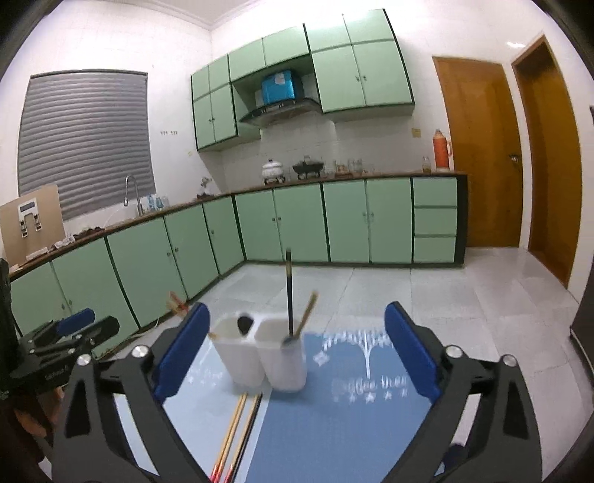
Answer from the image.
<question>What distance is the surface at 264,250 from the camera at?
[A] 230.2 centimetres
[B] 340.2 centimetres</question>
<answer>[A] 230.2 centimetres</answer>
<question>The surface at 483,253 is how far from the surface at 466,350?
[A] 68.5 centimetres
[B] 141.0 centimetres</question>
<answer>[B] 141.0 centimetres</answer>
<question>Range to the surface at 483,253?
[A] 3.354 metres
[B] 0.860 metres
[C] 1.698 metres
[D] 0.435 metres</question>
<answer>[C] 1.698 metres</answer>
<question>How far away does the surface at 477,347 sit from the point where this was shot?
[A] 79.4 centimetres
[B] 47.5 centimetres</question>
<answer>[A] 79.4 centimetres</answer>
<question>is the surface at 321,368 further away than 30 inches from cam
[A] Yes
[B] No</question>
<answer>[B] No</answer>
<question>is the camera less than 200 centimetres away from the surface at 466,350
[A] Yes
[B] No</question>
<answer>[A] Yes</answer>
